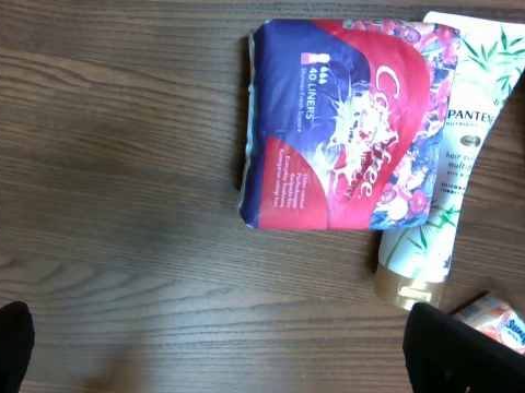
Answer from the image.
> Along the line the hand is pointing, how far ahead of the fingertips does the pale snack packet at 489,314 lie? Use a full sentence.
Looking down the gripper's axis, the fingertips are behind the pale snack packet at 489,314 by 6.2 in.
> does the gripper need to shift left to line up with the pale snack packet at 489,314
nope
